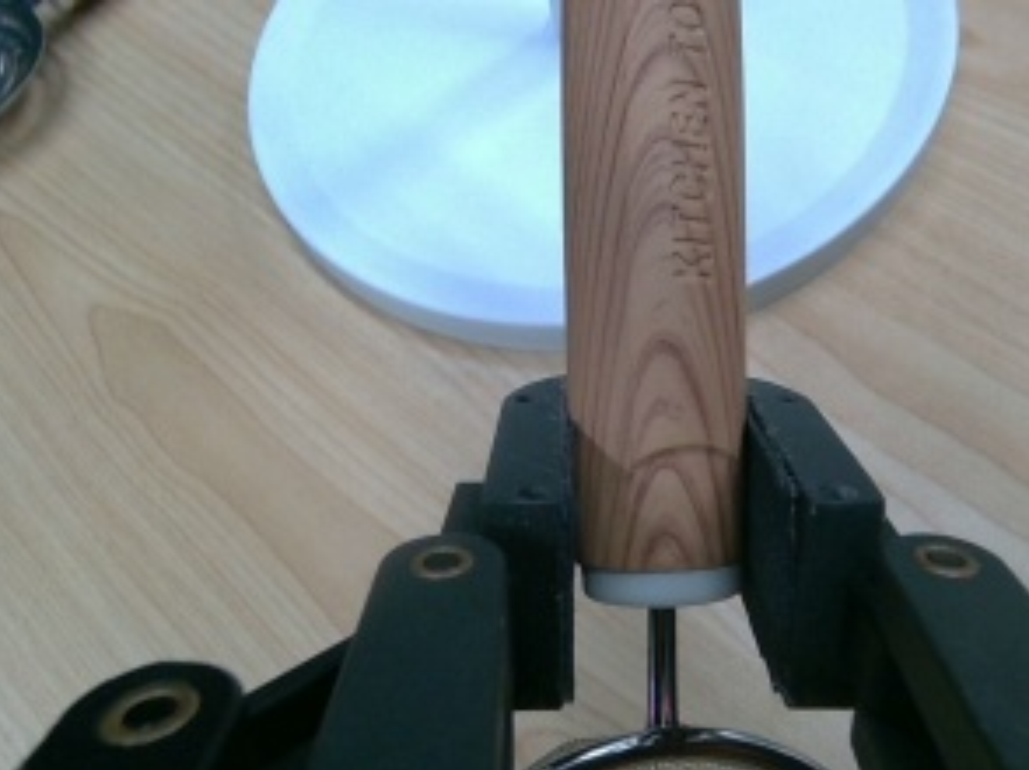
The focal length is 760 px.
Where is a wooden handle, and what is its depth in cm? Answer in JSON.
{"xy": [652, 75], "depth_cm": 9.0}
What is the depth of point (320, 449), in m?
0.19
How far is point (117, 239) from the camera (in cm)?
22.8
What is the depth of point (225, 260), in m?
0.22
